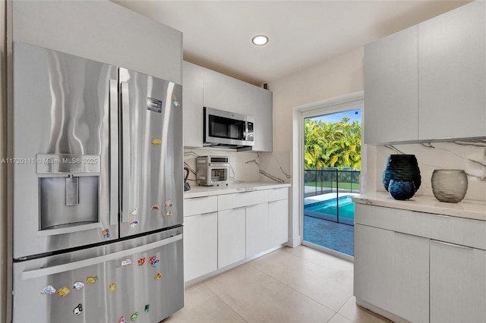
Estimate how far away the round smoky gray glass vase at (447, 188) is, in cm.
154.0
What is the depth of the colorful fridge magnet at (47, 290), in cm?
112.7
